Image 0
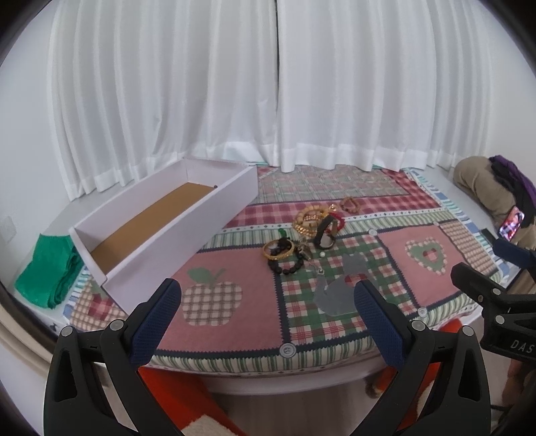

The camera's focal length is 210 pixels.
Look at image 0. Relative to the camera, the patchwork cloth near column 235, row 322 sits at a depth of 294 millimeters.
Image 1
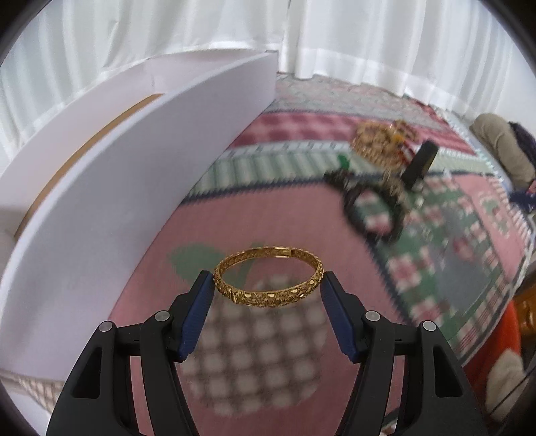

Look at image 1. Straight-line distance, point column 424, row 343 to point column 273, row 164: 210 millimeters.
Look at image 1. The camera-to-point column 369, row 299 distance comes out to 139 millimeters.
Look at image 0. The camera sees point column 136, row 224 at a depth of 523 millimeters.
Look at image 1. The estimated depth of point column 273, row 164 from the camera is 222 millimeters.
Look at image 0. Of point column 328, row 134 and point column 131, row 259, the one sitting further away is point column 328, row 134.
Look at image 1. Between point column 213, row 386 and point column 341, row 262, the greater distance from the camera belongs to point column 341, row 262.
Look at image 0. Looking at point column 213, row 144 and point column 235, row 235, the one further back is point column 213, row 144.
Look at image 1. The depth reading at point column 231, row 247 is 162 millimeters.
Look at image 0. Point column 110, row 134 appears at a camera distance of 650 millimeters.
